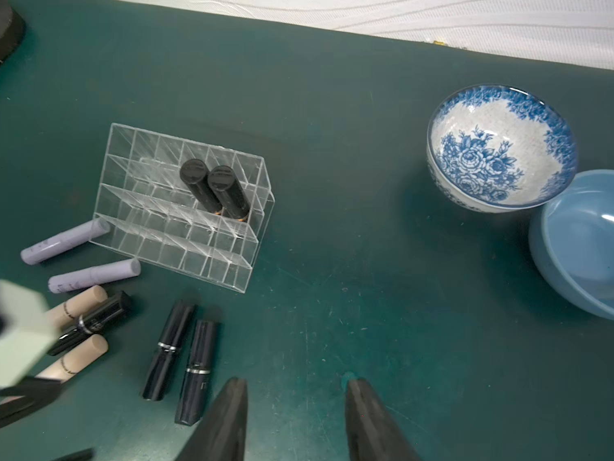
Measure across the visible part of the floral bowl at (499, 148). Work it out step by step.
Actual span ≈ 12.7 cm
Edge pixels: (427, 157), (573, 137)
Apparent span = √((573 − 427)² + (157 − 137)²) = 147 px
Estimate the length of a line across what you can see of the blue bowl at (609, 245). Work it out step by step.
Actual span ≈ 11.8 cm
Edge pixels: (600, 169), (600, 316)
Apparent span = 316 − 169 = 147 px
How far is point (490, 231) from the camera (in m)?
0.270
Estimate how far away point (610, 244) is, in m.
0.250
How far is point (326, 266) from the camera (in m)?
0.270
